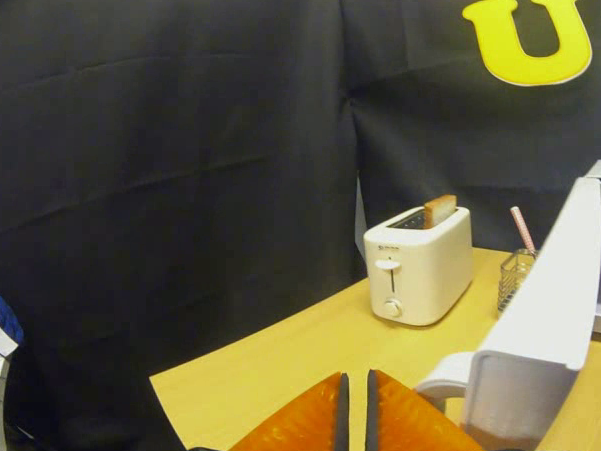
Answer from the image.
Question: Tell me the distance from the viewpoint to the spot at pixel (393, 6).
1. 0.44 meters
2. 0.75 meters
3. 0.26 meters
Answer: 2. 0.75 meters

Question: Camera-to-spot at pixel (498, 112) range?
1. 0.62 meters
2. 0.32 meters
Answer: 1. 0.62 meters

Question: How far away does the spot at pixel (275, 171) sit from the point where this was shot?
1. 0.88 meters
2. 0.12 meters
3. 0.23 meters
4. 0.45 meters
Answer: 1. 0.88 meters

